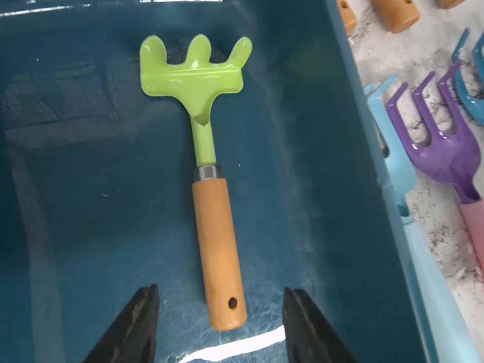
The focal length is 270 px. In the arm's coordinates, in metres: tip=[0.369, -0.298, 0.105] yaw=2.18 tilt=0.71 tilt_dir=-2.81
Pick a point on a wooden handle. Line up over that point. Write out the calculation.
Wooden handle: at (224, 291)
Where the gripper would land: (189, 256)
Gap right in the picture ~ 0.018 m
Gap up in the picture ~ -0.015 m
Picture right, in the arm's axes = (cos(yaw), sin(yaw)) = (cos(2.18), sin(2.18)) = (-0.572, 0.820)
Picture up, in the arm's axes = (-sin(yaw), cos(yaw)) = (-0.820, -0.572)
Move = gap right * picture right + gap up * picture up = 0.018 * (-0.572, 0.820) + (-0.015) * (-0.820, -0.572) = (0.002, 0.023) m
Goal = tip + move = (0.369, -0.298) + (0.002, 0.023) = (0.371, -0.275) m
Length of the move = sqrt(0.002**2 + 0.023**2) = 0.023 m
Lined up to begin with (within 0.02 m)? 0.023 >= 0.02, so no
